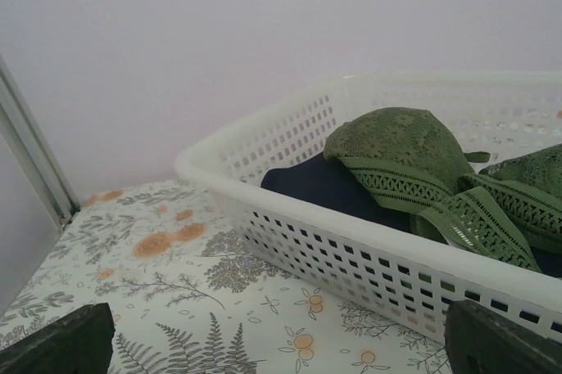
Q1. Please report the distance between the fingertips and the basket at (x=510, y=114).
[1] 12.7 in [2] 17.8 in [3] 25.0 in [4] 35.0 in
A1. 1

